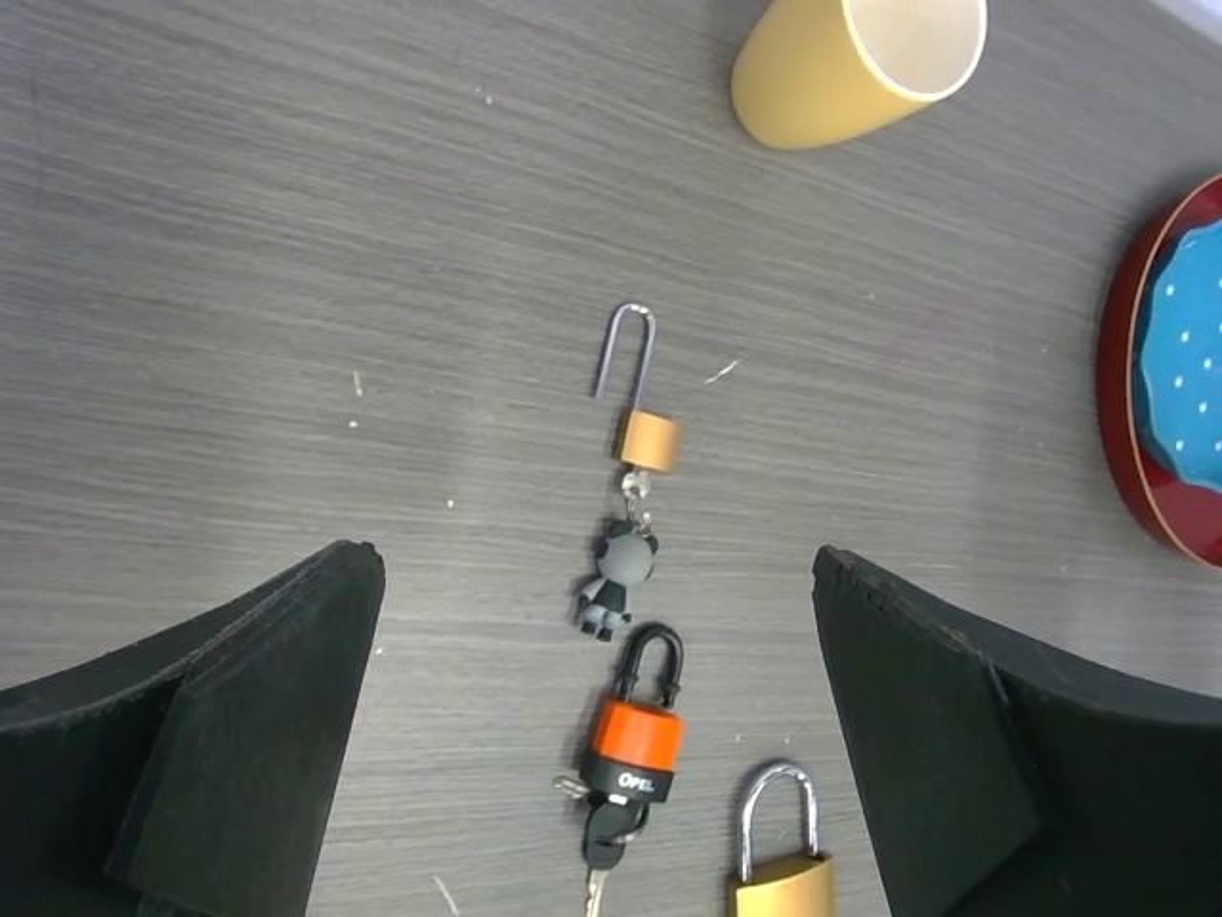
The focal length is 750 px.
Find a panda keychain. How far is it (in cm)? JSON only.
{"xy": [625, 553], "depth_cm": 36.7}
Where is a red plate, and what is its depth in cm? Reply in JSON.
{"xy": [1180, 514], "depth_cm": 56.5}
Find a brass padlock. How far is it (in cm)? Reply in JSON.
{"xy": [791, 887], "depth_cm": 41.7}
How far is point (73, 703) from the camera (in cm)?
7.0
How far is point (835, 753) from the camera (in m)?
0.45
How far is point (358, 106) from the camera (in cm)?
32.3
